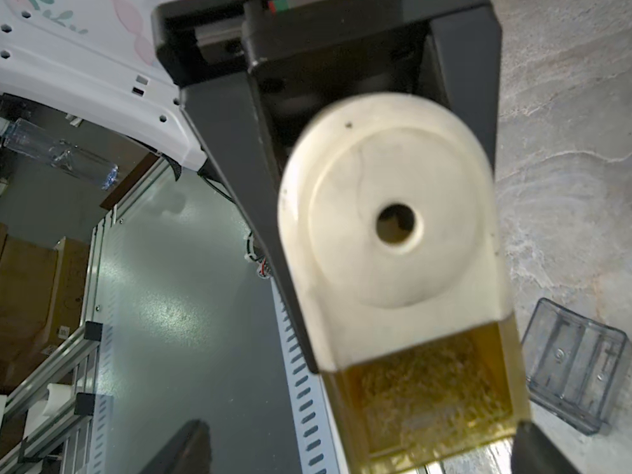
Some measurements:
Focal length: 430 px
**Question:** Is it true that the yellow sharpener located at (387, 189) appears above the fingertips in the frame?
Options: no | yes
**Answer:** yes

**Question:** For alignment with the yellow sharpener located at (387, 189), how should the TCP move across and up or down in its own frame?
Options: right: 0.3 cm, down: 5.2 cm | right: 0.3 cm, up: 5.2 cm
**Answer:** right: 0.3 cm, up: 5.2 cm

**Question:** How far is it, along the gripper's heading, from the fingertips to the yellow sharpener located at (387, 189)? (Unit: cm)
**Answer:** 1.2 cm

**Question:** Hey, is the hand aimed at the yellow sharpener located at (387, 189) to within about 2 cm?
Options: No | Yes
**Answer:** No

